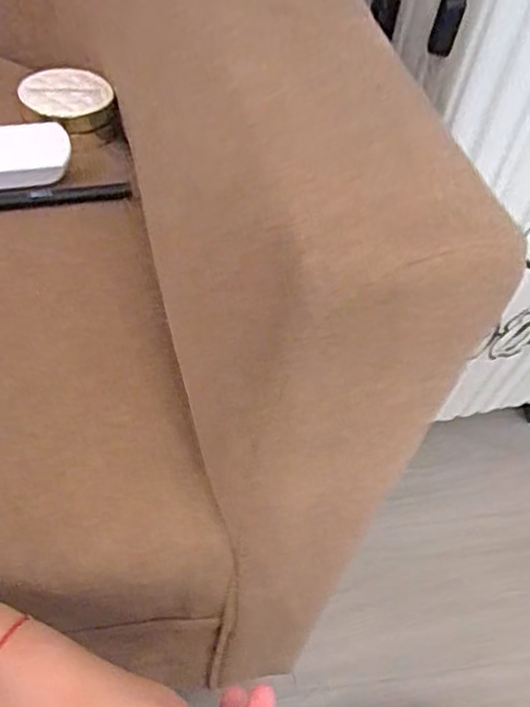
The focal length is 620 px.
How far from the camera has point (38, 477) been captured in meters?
0.334

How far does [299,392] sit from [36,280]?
255 millimetres

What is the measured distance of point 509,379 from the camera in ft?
2.846

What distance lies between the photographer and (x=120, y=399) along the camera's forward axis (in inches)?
14.60

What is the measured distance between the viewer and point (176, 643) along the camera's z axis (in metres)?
0.430

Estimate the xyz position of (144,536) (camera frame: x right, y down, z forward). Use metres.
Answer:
(-0.069, 0.103, 0.335)

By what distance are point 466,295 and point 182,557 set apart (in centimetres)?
20.5

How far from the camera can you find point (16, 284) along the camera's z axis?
432 mm

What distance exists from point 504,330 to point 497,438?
255 millimetres

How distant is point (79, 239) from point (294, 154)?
24.8cm

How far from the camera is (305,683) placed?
66.5 centimetres

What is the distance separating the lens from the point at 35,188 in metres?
0.492

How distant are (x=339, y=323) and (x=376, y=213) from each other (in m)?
0.039

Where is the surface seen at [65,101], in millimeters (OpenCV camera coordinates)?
(-158, -186, 533)

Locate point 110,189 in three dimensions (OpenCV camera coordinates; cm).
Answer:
(-11.9, -11.6, 50.4)

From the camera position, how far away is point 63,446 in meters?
0.348

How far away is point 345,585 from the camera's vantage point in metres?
0.763

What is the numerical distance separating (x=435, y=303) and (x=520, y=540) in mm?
733
